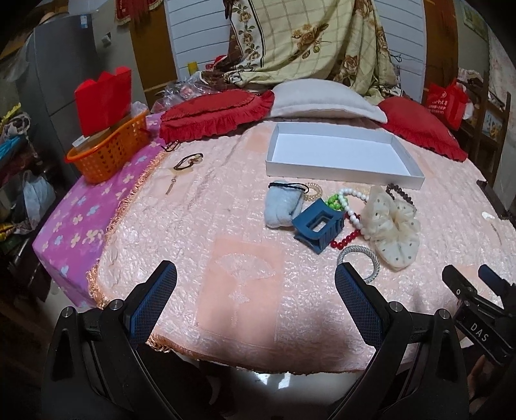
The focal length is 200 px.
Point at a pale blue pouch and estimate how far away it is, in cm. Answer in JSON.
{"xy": [282, 204], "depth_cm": 27.0}
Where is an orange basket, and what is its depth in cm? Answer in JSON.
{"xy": [108, 153], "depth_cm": 43.0}
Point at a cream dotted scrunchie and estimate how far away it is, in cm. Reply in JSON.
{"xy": [391, 225], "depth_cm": 22.2}
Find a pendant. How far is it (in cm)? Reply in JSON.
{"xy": [187, 161], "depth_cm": 45.7}
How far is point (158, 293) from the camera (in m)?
0.08
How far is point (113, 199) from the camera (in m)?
0.39
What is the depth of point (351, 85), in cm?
88.2
